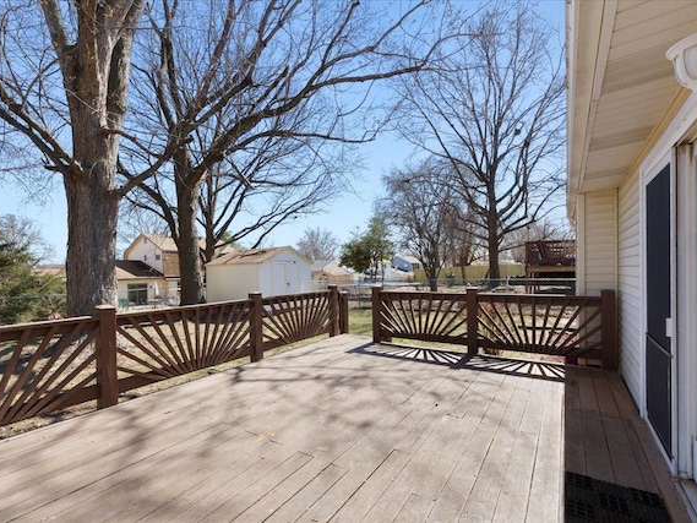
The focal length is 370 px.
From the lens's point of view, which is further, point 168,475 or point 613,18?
point 168,475

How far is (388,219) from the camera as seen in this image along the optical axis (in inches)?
887

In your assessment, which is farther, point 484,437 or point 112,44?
point 112,44

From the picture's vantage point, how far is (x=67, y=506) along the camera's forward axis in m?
1.87

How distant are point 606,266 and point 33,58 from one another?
7.46 m

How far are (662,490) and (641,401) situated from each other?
119 cm

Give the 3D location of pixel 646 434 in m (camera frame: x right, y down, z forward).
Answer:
(2.17, 1.26, 2.77)

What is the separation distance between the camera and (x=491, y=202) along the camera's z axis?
1566cm

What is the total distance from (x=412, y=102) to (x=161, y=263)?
20.3 m

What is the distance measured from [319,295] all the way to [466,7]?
484 centimetres

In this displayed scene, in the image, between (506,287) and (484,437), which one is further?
(506,287)

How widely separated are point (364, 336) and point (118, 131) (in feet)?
16.2

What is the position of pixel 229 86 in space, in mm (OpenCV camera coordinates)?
(-1672, -2455, 5099)

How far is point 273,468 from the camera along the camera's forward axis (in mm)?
2260

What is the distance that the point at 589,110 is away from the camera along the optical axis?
2331 millimetres

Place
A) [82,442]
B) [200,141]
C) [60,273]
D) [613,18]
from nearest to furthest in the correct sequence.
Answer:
[613,18] < [82,442] < [200,141] < [60,273]

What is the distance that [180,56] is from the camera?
199 inches

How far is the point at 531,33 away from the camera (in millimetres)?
7300

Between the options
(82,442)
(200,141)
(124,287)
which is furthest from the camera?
(124,287)

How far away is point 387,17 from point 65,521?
6.57 meters

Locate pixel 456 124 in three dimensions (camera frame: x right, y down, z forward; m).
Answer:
(4.57, -5.84, 15.87)

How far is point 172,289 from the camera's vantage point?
19818 millimetres

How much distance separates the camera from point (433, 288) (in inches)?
490
